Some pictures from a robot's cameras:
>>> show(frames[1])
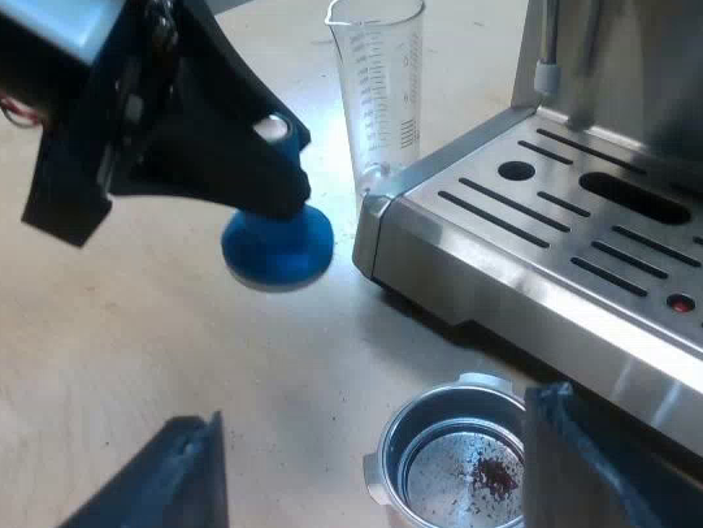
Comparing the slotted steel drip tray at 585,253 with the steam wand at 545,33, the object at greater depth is the steam wand.
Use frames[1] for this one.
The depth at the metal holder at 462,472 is 283 mm.
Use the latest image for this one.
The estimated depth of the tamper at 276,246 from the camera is 341 mm.
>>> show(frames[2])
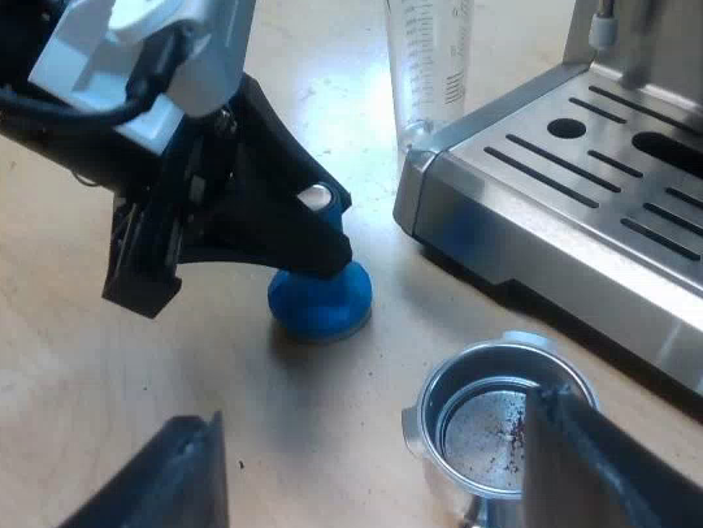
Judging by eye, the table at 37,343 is 393 mm from the camera.
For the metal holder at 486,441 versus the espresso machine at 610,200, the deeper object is the espresso machine.
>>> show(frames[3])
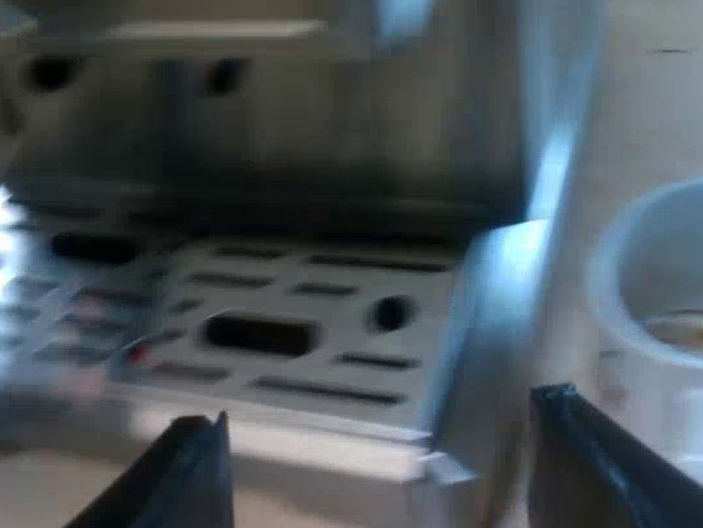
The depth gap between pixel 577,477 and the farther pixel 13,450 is 308 mm.
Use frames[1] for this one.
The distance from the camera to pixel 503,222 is 374 mm.
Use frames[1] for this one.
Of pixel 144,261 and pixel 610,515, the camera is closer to pixel 610,515.
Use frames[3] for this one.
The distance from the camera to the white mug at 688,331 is 345 mm.
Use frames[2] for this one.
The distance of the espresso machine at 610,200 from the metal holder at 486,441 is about 133 mm.
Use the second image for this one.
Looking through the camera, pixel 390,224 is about 439 mm away.
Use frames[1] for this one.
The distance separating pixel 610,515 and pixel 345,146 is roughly 476 mm.
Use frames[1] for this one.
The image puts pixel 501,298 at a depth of 350 mm.
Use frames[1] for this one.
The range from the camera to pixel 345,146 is 549 mm.
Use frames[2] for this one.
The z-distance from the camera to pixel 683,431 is 324 mm.
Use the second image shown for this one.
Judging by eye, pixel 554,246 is 338 mm from the camera.
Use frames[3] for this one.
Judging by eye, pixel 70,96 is 386 mm from the camera.
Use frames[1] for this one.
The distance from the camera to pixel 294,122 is 327 mm.
